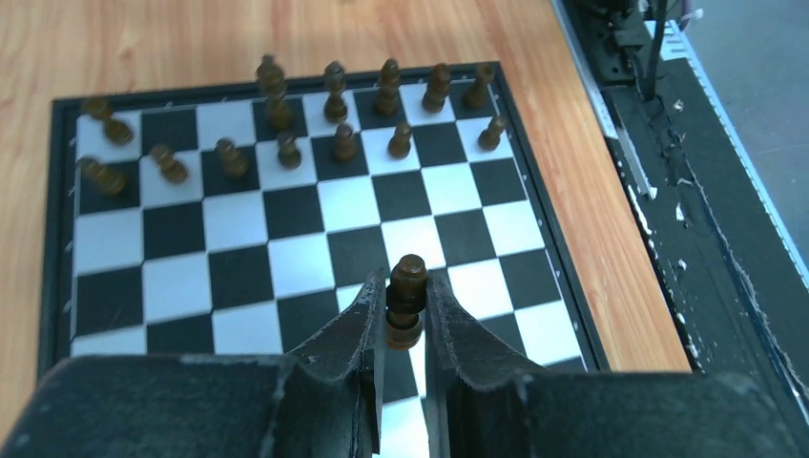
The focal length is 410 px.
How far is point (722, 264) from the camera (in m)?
0.322
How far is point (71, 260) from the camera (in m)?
0.234
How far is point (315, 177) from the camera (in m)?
0.273
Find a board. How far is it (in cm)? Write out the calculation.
Pixel: (212, 264)
Endpoints: (48, 220), (554, 216)
Size in the image = √((554 - 48)² + (220 - 216)²) = 506 px
True size ≈ 31.6 cm
Depth = focal length · true size / size in the image = 410 · 31.6 / 506 = 25.6 cm
